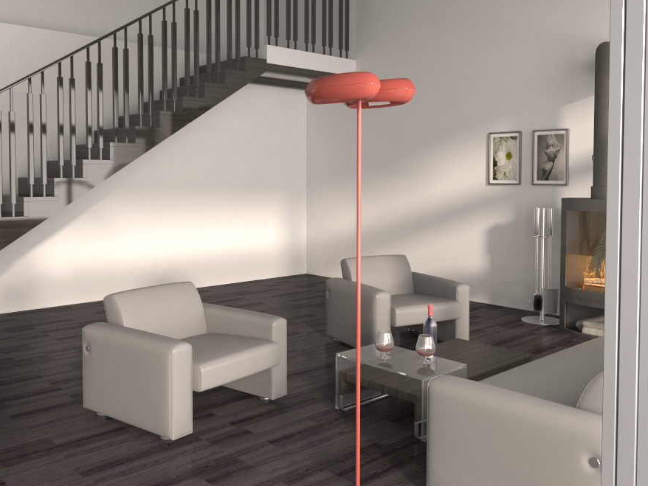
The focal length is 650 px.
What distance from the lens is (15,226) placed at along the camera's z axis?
5.94m

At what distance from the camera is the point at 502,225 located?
284 inches

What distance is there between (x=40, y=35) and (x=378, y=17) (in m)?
4.06

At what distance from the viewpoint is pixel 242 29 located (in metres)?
9.78

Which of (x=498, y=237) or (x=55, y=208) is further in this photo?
(x=498, y=237)

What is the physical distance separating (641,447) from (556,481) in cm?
115

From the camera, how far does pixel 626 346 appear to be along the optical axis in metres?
1.45

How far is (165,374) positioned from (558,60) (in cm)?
514

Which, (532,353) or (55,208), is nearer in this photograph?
(532,353)

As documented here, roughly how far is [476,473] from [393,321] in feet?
7.84

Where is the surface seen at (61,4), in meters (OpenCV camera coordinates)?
(-3.25, -2.96, 7.94)

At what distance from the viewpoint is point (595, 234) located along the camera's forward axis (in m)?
5.70

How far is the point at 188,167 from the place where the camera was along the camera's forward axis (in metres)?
8.22

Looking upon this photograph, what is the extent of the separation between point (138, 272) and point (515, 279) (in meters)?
4.37

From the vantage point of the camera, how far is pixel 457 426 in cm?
282

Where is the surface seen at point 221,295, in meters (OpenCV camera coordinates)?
(-1.23, 0.63, 7.92)

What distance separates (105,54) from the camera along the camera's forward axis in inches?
290

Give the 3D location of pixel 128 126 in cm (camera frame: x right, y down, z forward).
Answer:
(-199, -118, 658)

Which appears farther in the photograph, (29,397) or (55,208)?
(55,208)

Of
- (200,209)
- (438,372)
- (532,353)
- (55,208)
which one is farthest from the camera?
(200,209)

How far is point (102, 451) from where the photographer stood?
11.4 feet

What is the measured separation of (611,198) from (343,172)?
7.59 metres

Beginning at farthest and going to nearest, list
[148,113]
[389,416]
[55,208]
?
[148,113], [55,208], [389,416]
